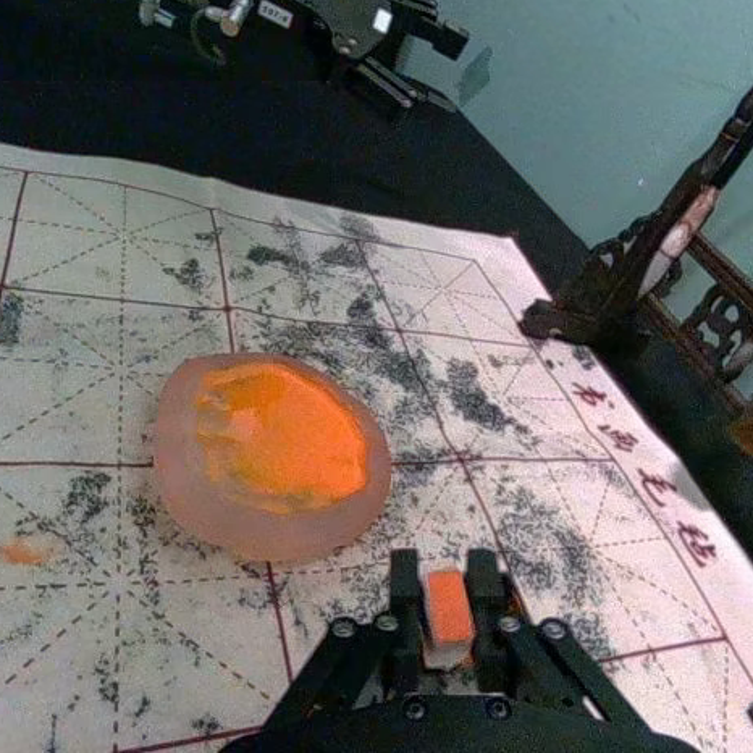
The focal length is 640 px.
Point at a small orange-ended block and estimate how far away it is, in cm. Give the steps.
Pixel: (451, 624)
Edge pixels: (448, 668), (450, 570)
Size in pixels = sqrt((450 - 448)^2 + (668 - 570)^2) = 98 px
Real size ≈ 2.3 cm
Depth = focal length * real size / size in pixels = 640 * 2.3 / 98 = 15.0 cm
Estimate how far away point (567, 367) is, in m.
0.41
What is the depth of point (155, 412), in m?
0.26
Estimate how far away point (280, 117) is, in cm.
55.4
